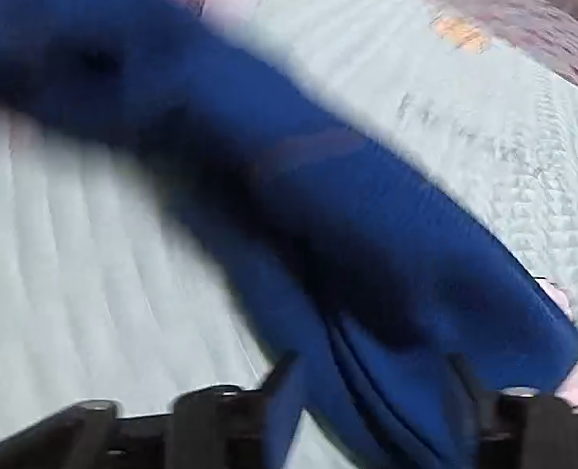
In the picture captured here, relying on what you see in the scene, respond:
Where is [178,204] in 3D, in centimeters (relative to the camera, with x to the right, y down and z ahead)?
(-4.1, -1.1, 21.7)

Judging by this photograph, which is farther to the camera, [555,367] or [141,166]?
[141,166]

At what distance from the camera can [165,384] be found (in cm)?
16.3

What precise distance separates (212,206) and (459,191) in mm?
165

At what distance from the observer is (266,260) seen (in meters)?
0.190

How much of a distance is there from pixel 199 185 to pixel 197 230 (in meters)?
0.024

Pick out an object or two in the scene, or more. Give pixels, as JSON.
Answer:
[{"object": "sweater", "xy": [296, 181]}]

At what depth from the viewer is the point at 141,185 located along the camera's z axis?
0.731 feet

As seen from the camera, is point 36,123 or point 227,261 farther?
point 36,123

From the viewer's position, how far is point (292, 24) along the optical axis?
43.3cm

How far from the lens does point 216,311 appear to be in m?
0.188

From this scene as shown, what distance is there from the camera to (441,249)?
0.578ft

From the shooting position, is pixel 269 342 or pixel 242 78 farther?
pixel 242 78

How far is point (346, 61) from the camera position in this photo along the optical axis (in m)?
0.415

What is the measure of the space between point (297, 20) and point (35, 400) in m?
0.375

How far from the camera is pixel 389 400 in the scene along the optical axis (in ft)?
0.523

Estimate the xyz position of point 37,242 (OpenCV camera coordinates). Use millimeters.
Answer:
(-85, 3, 185)

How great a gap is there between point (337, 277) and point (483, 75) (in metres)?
0.410
